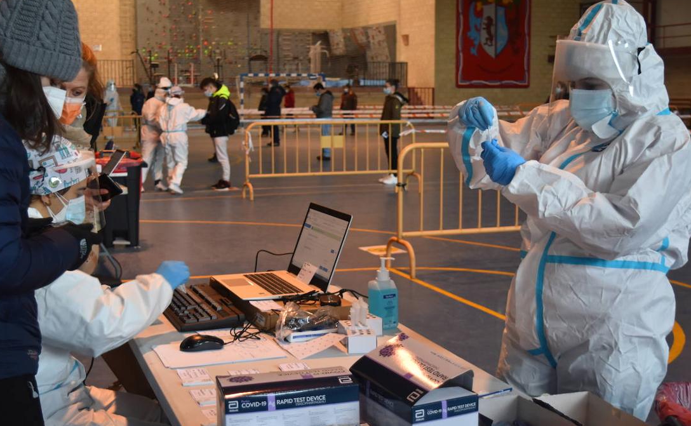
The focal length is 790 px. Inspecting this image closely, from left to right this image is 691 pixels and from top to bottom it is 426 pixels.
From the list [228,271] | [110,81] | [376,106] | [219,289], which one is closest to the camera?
[219,289]

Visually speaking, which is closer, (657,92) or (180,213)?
(657,92)

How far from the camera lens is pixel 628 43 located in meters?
2.64

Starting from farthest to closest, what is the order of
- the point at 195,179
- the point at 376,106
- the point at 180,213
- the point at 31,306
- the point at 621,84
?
the point at 376,106 > the point at 195,179 > the point at 180,213 > the point at 621,84 > the point at 31,306

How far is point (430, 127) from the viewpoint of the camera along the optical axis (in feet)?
88.1

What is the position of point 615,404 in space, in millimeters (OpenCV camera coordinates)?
(891, 634, 2632)

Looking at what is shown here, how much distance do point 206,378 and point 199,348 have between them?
257mm

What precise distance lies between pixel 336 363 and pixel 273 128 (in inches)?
611

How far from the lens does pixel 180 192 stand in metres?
11.9

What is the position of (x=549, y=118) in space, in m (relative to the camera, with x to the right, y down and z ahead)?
(0.79, -0.37, 3.09)

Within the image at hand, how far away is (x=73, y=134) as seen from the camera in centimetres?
299

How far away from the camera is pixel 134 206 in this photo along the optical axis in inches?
317

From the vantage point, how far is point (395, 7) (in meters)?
29.7

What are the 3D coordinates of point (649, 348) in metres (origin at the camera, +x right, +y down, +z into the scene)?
(1.01, 0.45, 2.66)

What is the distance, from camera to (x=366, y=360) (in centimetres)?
202

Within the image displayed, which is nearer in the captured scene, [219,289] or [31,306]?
[31,306]

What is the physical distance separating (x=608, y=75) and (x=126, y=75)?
2713 cm

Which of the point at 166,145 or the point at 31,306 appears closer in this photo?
the point at 31,306

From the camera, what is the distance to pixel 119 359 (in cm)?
396

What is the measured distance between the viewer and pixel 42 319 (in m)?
2.34

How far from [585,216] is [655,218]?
0.72ft

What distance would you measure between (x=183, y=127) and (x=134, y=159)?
4.03m

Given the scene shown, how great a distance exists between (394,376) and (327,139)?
11.7 meters
